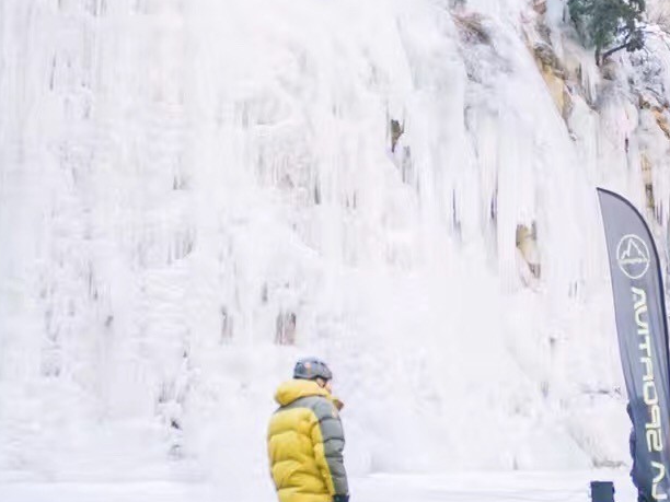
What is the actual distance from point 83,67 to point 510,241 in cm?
812

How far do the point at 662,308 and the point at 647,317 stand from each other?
0.40 feet

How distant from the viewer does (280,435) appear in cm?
531

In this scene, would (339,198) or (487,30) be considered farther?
(487,30)

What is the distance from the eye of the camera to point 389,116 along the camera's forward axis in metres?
20.8

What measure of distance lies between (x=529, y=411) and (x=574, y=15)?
10333 mm

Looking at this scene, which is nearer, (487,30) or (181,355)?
(181,355)

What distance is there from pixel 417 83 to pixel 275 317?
587 cm

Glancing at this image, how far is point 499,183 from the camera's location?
73.2 feet

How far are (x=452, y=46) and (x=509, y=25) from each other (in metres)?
3.00

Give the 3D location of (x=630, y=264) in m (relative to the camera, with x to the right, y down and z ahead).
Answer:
(2.04, 0.09, 8.37)

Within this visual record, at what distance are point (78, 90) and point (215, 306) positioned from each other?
364 centimetres

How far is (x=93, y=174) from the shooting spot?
703 inches

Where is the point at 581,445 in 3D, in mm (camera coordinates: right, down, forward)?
(4337, 3431, 21275)

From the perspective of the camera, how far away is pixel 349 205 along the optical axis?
19816 mm

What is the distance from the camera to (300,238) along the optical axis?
19156 millimetres

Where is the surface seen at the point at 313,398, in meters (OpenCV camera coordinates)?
(-0.09, 0.63, 5.29)

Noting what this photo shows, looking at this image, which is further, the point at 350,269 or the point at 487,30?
the point at 487,30

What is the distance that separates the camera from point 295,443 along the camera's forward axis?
17.2 feet

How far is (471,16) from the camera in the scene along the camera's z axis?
82.1 feet

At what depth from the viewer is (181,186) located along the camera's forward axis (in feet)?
60.2
